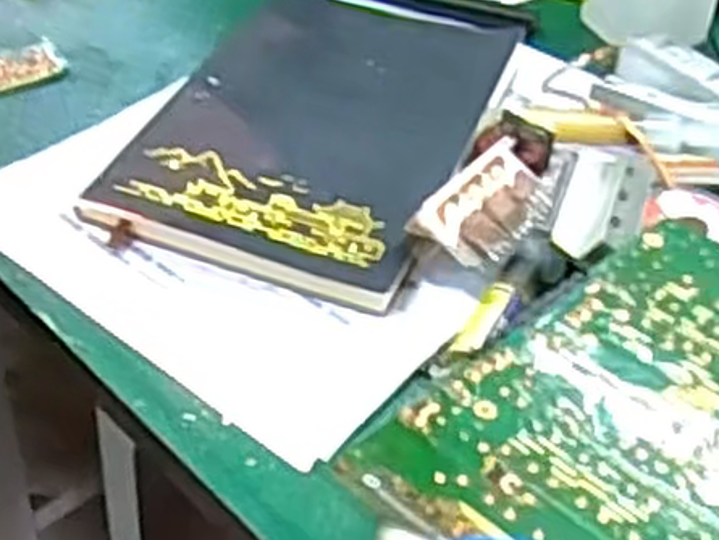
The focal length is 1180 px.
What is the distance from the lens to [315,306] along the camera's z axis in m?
0.482

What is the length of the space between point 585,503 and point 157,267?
0.212 meters

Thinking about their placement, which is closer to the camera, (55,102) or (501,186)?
(501,186)

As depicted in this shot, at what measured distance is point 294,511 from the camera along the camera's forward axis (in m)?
0.405

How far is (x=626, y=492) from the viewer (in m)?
0.373

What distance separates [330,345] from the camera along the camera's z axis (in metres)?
0.470

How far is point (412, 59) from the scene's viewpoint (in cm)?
60.2

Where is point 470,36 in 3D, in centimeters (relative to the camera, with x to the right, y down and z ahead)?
(5.7, -12.0, 61.5)

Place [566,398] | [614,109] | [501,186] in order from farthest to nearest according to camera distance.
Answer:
[614,109] > [501,186] > [566,398]

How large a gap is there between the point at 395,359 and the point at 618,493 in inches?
4.64

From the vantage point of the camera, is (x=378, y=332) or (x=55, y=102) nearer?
(x=378, y=332)

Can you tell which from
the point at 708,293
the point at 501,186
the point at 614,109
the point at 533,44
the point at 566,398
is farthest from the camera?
the point at 533,44

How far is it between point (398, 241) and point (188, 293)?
0.297 feet

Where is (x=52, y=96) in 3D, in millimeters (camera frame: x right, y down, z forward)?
(-153, -87, 584)

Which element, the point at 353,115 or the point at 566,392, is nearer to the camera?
the point at 566,392

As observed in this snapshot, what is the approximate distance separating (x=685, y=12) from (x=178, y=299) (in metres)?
0.324

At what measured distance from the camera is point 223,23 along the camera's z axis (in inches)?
25.46

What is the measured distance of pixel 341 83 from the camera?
1.923 ft

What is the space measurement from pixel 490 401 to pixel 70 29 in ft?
1.140

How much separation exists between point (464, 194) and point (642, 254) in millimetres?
75

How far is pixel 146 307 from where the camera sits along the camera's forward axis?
1.567 ft

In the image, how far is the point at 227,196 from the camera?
51.1 centimetres

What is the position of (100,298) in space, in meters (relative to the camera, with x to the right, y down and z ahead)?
(-0.106, 0.012, 0.480)
